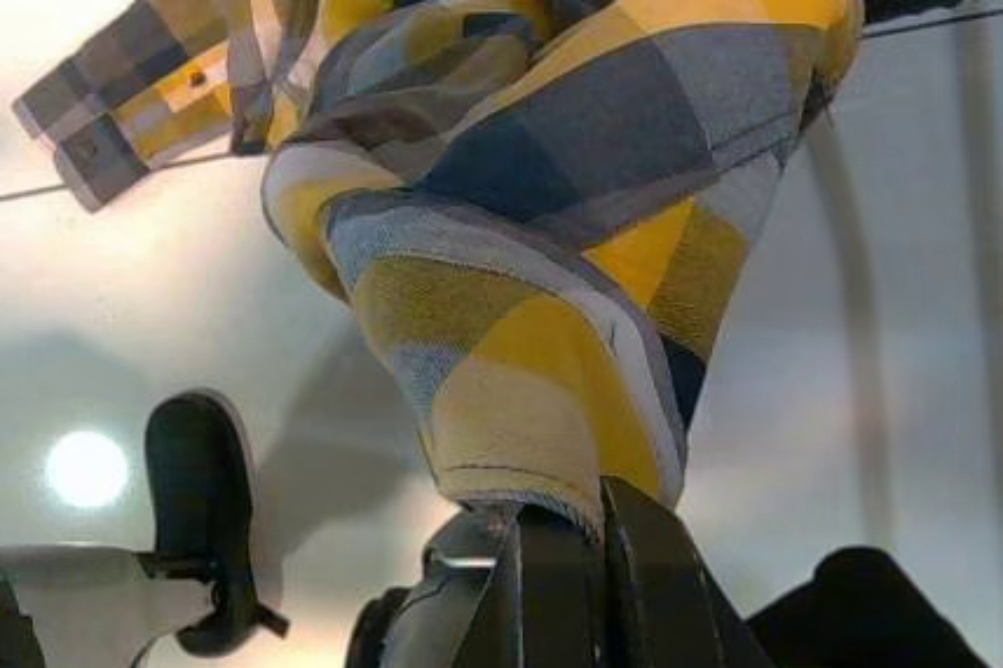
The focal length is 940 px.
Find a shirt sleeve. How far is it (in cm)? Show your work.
Pixel: (165, 83)
Edge pixels: (123, 14), (253, 139)
Apparent size = √((253 - 123)² + (139 - 14)²) = 180 px
Actual size ≈ 12.0 cm
Distance from the camera = focal length × actual size / apparent size = 940 × 12.0 / 180 = 62.7 cm
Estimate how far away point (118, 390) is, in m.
0.67
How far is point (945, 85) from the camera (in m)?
0.61
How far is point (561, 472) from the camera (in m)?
0.10
